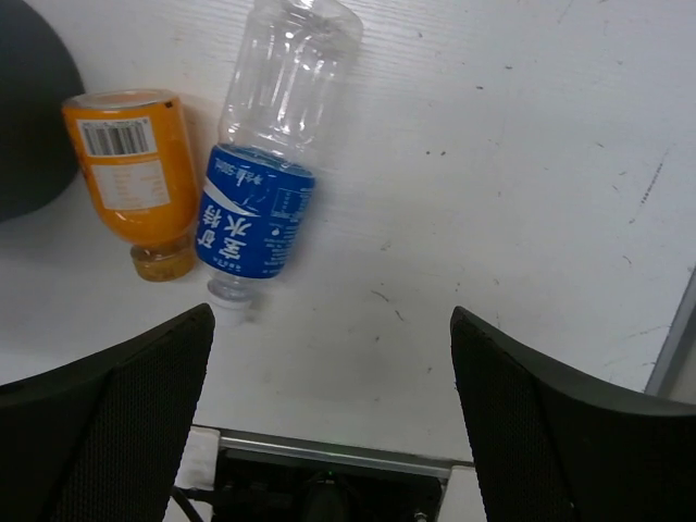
The distance from the camera to the short orange bottle at pixel (x=125, y=175) is twenty-three centimetres.
The point at (x=77, y=85) is at a depth of twenty-eight centimetres.
The 3D distance between the short orange bottle at pixel (x=125, y=175) and the point at (x=269, y=447) comes to twenty-six centimetres.
Of the point at (x=525, y=485) and the point at (x=216, y=85), the one sitting further away is the point at (x=216, y=85).
The distance of the point at (x=436, y=402) from the point at (x=588, y=454) is about thirty-one centimetres.
As the crow flies, the point at (x=77, y=85) to the point at (x=216, y=85) is nine centimetres.
The distance from the camera to the point at (x=436, y=402) is thirty-six centimetres.
